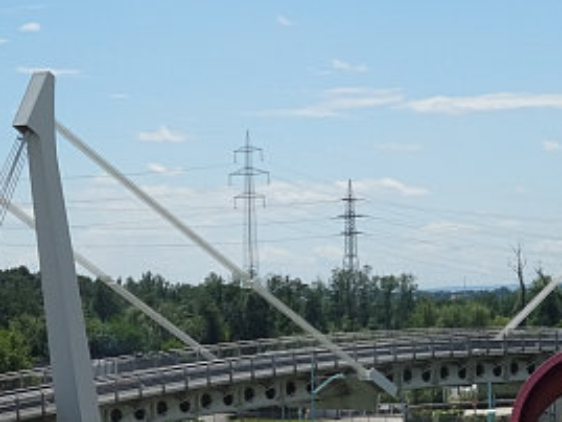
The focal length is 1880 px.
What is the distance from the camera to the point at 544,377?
58.5 metres

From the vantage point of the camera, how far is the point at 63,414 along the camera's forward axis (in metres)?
78.7

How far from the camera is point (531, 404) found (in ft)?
191

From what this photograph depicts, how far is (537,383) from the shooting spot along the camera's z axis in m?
58.4

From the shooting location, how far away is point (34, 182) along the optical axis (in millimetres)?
79545
